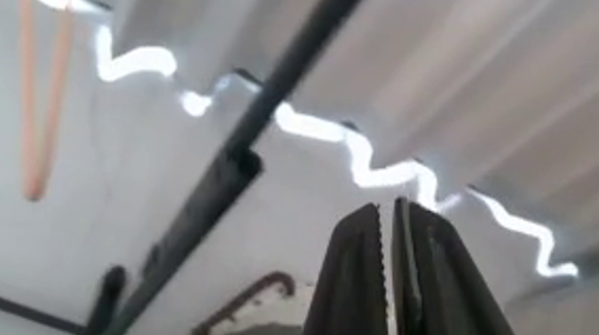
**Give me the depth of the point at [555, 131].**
1.434 m, roughly.

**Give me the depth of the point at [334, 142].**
1.601 m, roughly.

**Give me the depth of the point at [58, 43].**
1.374 m, roughly.

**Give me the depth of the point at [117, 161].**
1.332 m, roughly.

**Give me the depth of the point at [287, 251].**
1.399 m, roughly.

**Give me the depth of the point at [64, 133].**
1.314 m, roughly.

